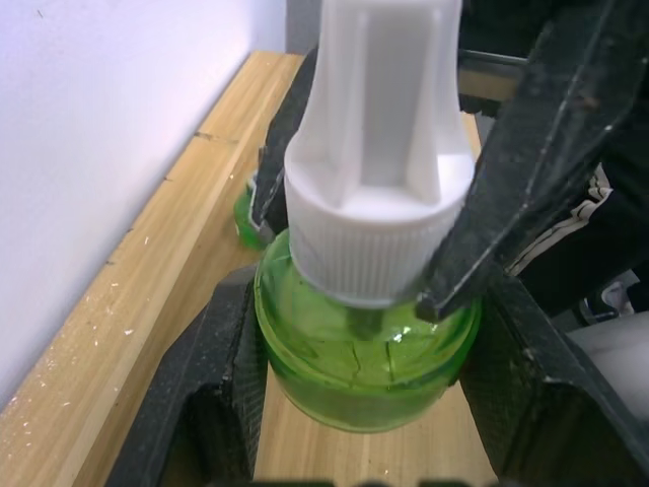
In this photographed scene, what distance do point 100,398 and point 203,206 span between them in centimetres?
15.9

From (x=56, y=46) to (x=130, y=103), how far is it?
0.08 metres

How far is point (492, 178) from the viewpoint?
0.202ft

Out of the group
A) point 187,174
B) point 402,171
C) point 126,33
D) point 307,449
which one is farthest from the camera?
point 187,174

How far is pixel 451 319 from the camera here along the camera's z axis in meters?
0.07

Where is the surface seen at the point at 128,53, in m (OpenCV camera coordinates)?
(-0.140, -0.135, 0.289)

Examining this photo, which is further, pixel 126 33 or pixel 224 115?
pixel 224 115

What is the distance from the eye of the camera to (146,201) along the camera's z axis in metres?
0.34

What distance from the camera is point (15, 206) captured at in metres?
0.21

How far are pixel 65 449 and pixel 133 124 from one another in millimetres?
223

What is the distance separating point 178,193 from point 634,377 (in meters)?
0.38

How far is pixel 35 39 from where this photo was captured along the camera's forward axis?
8.33 inches

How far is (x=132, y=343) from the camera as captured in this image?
9.71 inches

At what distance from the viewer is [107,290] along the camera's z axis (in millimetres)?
271

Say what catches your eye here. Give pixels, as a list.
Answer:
- green glass bottle (365, 355)

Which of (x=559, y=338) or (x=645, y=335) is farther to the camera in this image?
(x=645, y=335)

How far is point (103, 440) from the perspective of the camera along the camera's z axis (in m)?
0.21

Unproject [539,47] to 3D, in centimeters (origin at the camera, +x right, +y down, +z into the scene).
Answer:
(3.7, -3.2, 6.7)
